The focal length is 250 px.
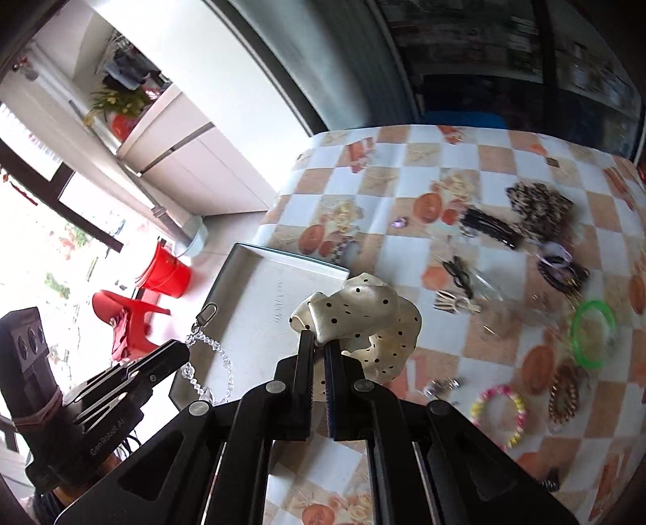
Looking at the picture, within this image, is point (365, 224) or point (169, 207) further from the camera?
point (169, 207)

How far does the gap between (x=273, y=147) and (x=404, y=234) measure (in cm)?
48.3

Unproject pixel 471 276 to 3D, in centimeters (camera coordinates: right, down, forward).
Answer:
(17.2, 0.1, 23.7)

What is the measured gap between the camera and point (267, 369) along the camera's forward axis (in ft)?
1.008

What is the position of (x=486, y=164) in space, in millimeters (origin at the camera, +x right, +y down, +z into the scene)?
(255, -166, 281)

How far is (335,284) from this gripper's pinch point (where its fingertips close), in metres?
0.190

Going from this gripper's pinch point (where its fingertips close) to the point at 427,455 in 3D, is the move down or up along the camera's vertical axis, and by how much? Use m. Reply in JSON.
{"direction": "down", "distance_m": 0.017}

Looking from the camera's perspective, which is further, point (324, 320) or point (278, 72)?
point (278, 72)

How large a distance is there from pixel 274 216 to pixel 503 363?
409 mm

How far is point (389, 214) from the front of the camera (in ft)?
1.080

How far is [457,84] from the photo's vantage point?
521 mm

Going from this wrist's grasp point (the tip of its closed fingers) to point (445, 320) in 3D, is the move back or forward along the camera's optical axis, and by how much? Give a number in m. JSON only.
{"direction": "forward", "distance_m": 0.109}

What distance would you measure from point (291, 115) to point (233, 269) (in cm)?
37.7

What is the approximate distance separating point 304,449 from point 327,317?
0.223 meters

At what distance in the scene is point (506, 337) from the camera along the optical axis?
196mm

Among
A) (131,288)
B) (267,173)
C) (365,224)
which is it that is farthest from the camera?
(131,288)

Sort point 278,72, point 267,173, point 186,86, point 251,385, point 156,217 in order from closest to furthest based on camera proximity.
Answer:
point 251,385 < point 278,72 < point 186,86 < point 267,173 < point 156,217

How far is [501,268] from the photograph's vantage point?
0.226 meters

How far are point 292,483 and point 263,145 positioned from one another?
73.4 cm

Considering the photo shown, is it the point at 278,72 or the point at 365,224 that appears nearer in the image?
the point at 365,224

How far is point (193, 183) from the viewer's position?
1189 mm

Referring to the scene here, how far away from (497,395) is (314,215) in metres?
0.355

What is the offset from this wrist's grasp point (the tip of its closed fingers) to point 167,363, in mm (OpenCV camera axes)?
(-111, 28, 22)

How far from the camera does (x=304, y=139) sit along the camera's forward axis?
55.1cm

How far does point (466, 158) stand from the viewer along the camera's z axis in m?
0.303

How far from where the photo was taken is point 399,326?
132mm

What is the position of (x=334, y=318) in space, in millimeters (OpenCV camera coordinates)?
(9, 22, 124)
